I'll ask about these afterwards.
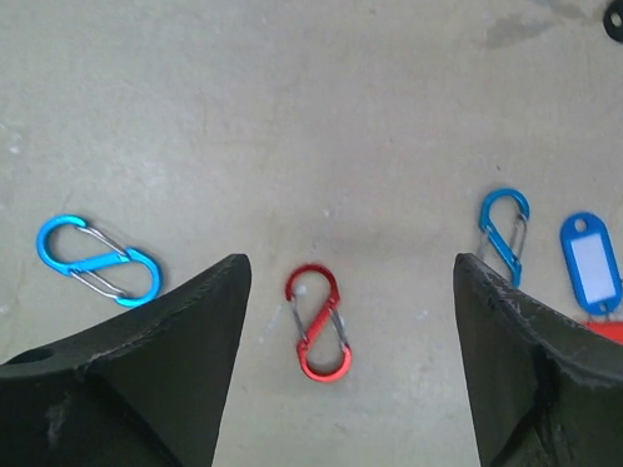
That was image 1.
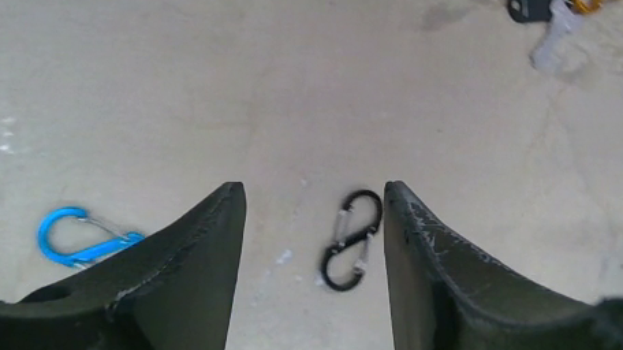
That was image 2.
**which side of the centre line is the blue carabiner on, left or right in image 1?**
left

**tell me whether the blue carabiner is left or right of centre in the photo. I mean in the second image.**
left

